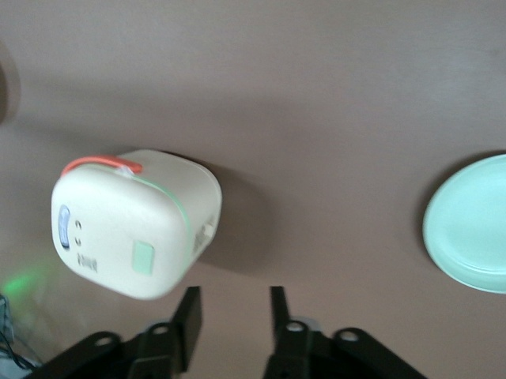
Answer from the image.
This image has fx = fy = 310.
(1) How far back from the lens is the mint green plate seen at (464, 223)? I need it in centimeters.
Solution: 42.0cm
